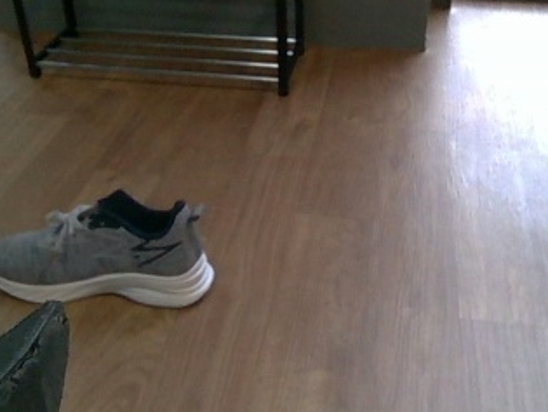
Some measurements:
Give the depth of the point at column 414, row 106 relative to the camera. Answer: 1.217 meters
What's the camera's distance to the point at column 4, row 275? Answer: 0.828 meters
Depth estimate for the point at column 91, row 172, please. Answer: 1.052 meters
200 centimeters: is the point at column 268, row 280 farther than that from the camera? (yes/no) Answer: No
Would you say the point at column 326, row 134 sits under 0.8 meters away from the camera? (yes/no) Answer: No
